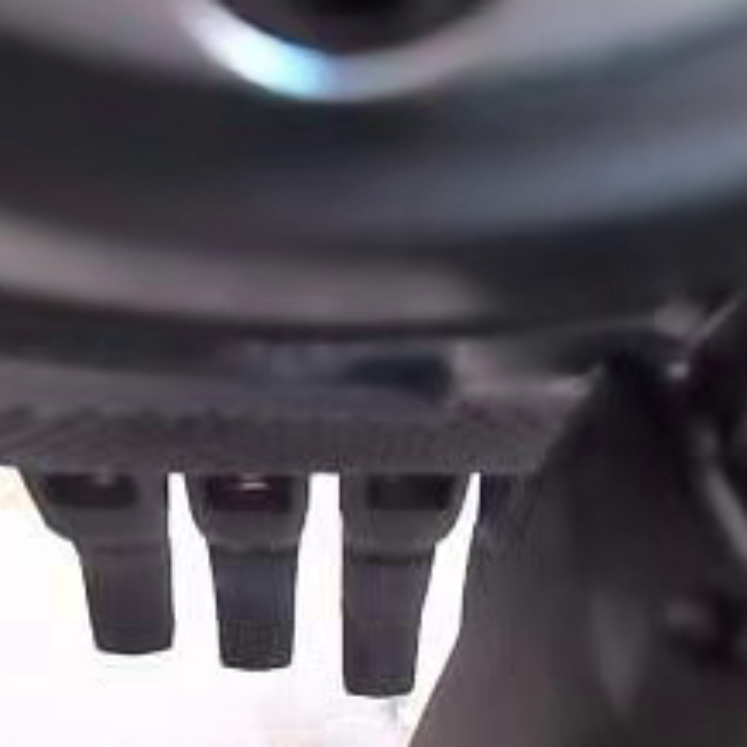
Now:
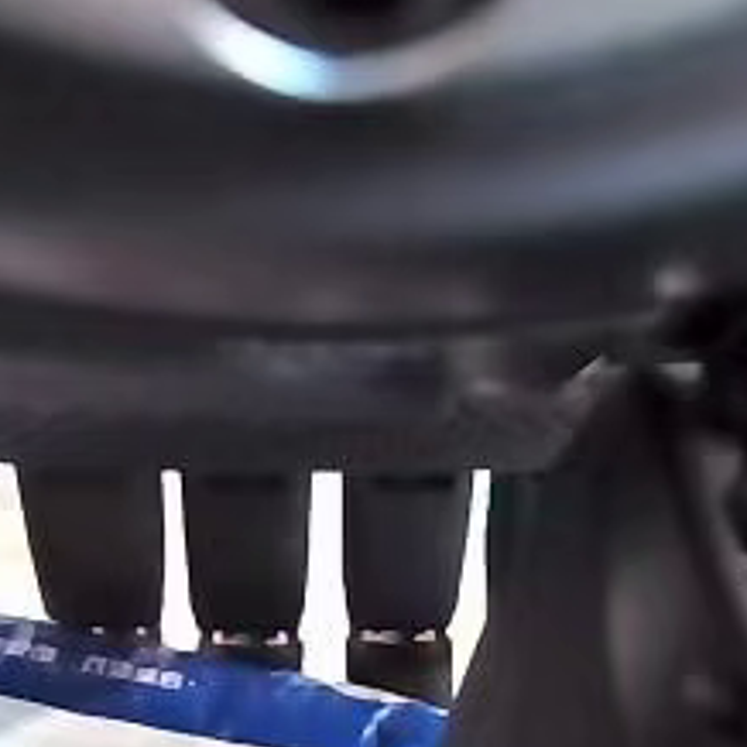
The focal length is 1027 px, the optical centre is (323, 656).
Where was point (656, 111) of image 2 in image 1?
on the gripper
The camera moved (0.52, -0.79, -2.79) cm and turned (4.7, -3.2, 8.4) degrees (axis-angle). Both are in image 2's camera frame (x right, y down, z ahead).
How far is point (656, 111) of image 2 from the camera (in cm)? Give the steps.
Same point in image 1: it moves with the camera, so can't triangulate
Depth by eye ≈ 4.7 cm
